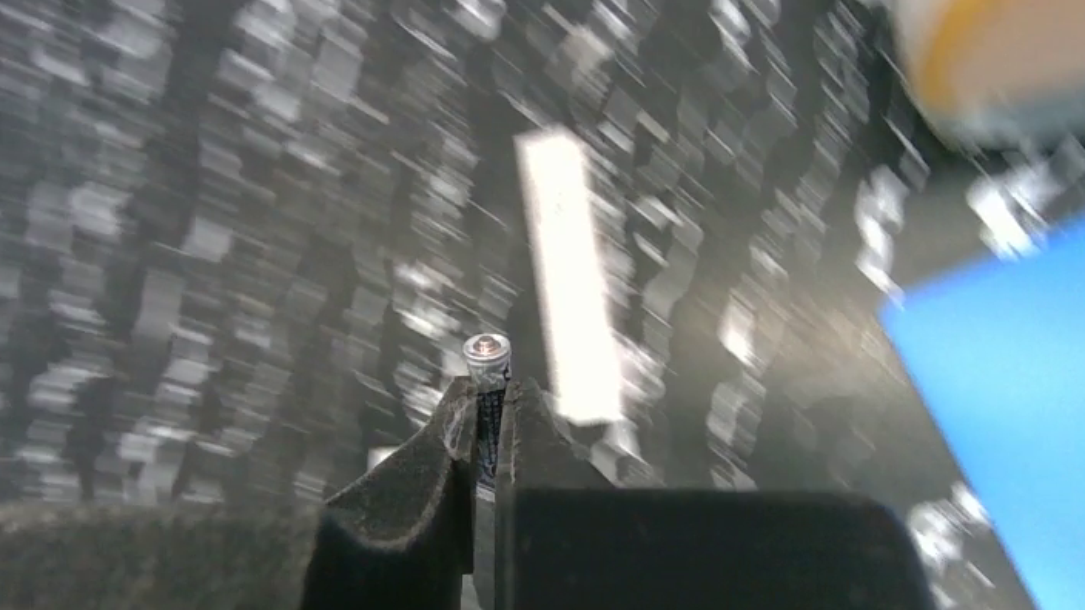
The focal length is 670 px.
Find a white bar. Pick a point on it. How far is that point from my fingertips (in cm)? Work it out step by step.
Where the fingertips would meet: at (494, 394), depth ≈ 14.9 cm
White bar: at (554, 157), depth ≈ 35.9 cm
Forward = object depth - fingertip depth = 35.9 - 14.9 = 21.0 cm
Right of the fingertips ≈ 2.1 cm
Down from the fingertips ≈ -10.2 cm
Distance = √(forward² + right² + down²) = √(21.0² + 2.1² + (-10.2)²) = 23.4 cm
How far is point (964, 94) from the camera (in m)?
0.217
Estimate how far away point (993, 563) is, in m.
0.292
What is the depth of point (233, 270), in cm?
46.8
